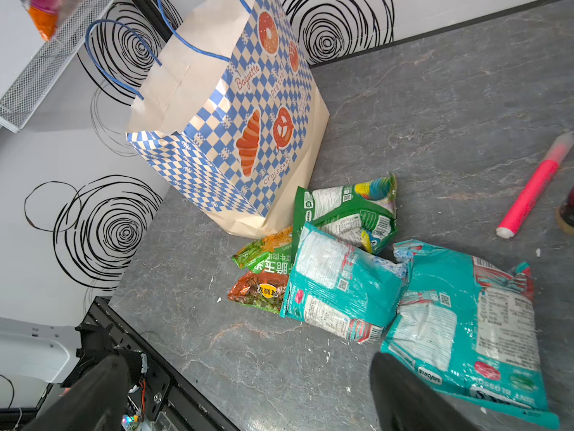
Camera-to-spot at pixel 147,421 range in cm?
The distance between the lens and the spot at pixel 147,421 is 41.7 cm.
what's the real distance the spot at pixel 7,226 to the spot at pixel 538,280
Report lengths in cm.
Between the spot at pixel 7,226 and the spot at pixel 538,280, the distance is 90.8 cm.
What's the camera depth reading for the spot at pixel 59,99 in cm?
The spot at pixel 59,99 has a depth from the camera of 55.8 cm.
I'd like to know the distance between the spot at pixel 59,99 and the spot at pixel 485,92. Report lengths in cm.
The real-world distance between the spot at pixel 59,99 and the spot at pixel 485,92 is approximately 85.3 cm.
